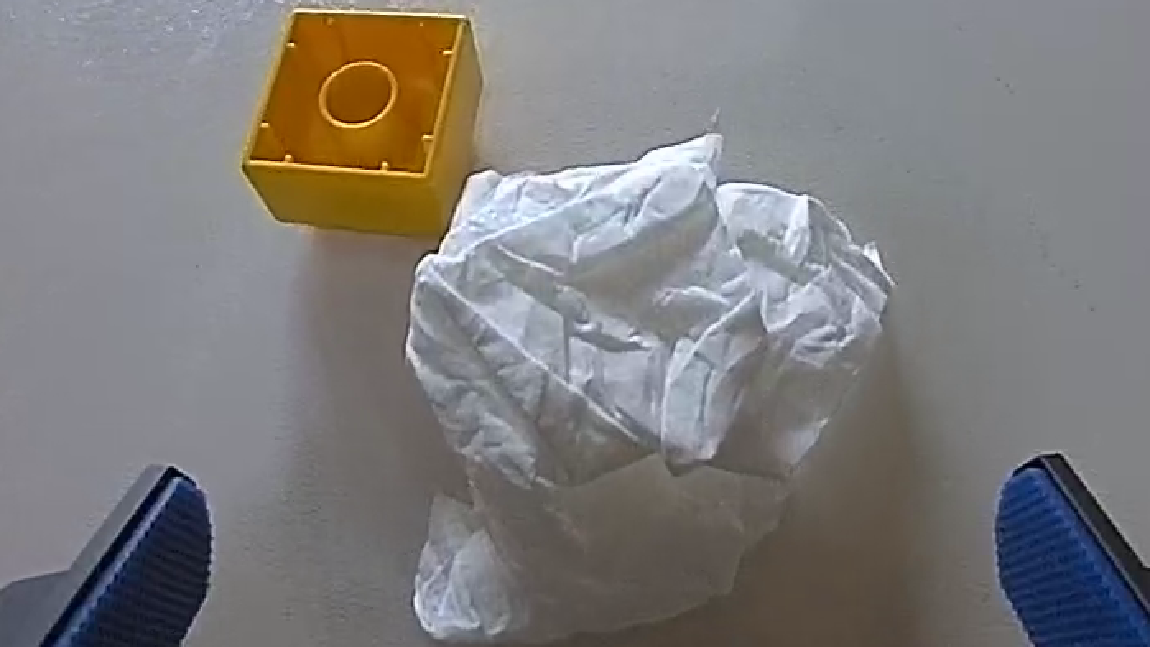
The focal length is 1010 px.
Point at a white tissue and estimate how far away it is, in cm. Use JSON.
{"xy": [629, 348], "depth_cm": 12.4}
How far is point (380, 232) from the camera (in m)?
0.165
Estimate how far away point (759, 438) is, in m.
0.124
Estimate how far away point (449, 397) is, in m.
0.127
